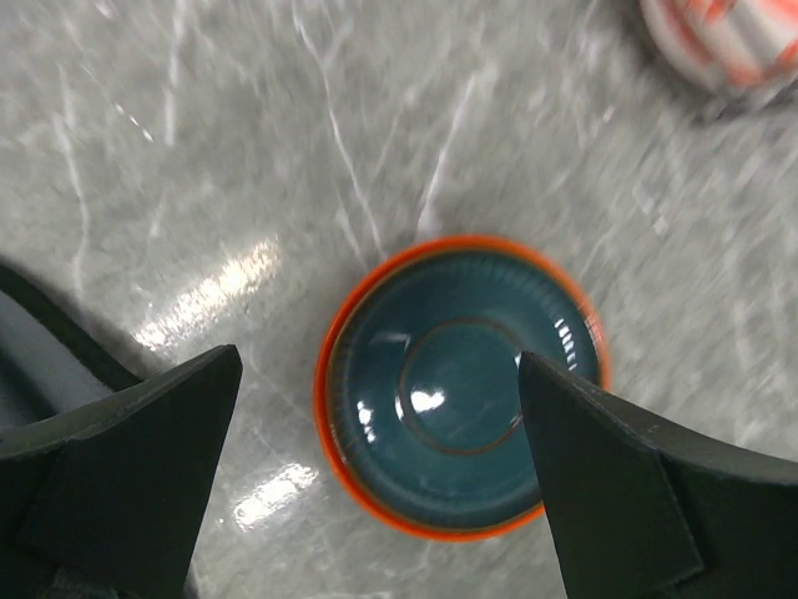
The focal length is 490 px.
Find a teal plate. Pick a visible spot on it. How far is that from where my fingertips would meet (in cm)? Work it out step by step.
Where the fingertips would meet: pixel (377, 360), depth ≈ 14.9 cm
Teal plate: pixel (461, 386), depth ≈ 24.9 cm
Forward = object depth - fingertip depth = 24.9 - 14.9 = 10.0 cm
Right of the fingertips ≈ 3.9 cm
Down from the fingertips ≈ 2.5 cm
Straight-line distance = √(forward² + right² + down²) = √(10.0² + 3.9² + 2.5²) = 11.0 cm
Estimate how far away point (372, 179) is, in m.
0.247
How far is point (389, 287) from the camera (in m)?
0.234
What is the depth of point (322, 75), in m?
0.241
